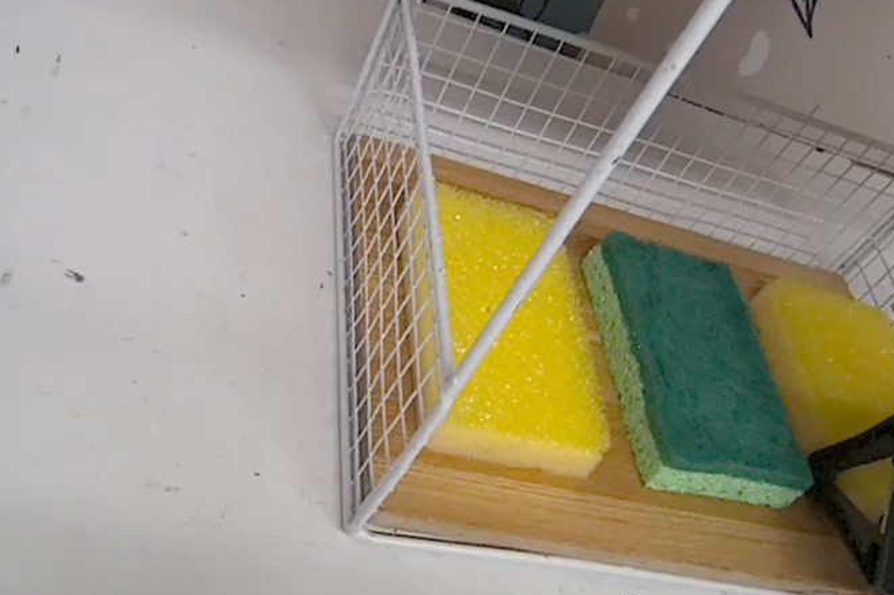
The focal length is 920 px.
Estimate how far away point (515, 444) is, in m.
0.328
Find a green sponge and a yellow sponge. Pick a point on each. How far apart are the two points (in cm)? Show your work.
Green sponge: pixel (671, 313), depth ≈ 39.6 cm
Yellow sponge: pixel (834, 347), depth ≈ 43.1 cm
Difference in the image plane ≈ 8.9 cm
Depth difference = 43.1 − 39.6 = 3.5 cm
Total distance = √(difference in the image plane² + depth difference²) = √(8.9² + 3.5²) = 9.6 cm
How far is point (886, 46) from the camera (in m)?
0.604
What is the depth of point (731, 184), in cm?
54.7
